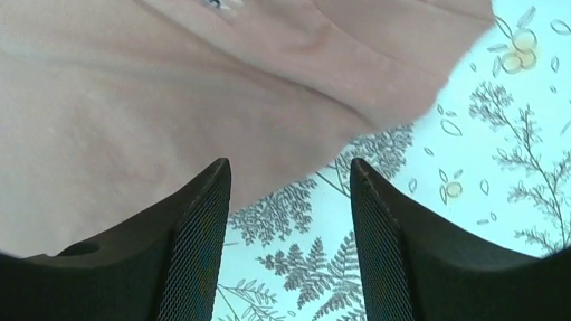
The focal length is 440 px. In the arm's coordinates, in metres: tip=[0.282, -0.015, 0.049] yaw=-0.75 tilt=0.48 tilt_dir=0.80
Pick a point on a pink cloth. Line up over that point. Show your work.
Pink cloth: pixel (97, 77)
Spot straight below the gripper: (289, 119)
Gap right in the image: about -0.078 m
Gap up in the image: about 0.019 m
Image right, in the arm's axes = (cos(yaw), sin(yaw)) = (cos(-0.75), sin(-0.75)) = (0.732, -0.682)
Image up, in the arm's axes = (-sin(yaw), cos(yaw)) = (0.682, 0.732)
Move = gap right * image right + gap up * image up = -0.078 * (0.732, -0.682) + 0.019 * (0.682, 0.732) = (-0.044, 0.067) m
Goal = tip + move = (0.282, -0.015) + (-0.044, 0.067) = (0.238, 0.052) m
Length of the move = sqrt((-0.044)^2 + 0.067^2) = 0.080 m
Lined up before moving (within 0.02 m)? 0.080 >= 0.02, so no
